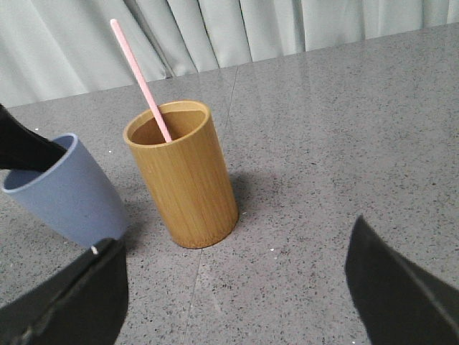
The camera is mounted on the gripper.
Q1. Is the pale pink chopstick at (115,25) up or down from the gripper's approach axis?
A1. up

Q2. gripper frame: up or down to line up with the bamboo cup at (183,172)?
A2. down

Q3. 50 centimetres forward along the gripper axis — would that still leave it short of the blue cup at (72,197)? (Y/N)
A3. N

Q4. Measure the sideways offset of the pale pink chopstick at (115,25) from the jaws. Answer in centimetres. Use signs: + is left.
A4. +10.3

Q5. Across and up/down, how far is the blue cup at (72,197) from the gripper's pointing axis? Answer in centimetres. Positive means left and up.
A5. +14.6, -7.2

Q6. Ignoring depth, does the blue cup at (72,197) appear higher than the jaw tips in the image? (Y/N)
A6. Y

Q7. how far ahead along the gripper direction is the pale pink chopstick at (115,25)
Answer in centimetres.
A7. 23.7

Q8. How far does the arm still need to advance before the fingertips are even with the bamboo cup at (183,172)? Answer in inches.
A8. 7.4

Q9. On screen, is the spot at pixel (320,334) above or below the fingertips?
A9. below

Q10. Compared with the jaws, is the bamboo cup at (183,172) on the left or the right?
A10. left

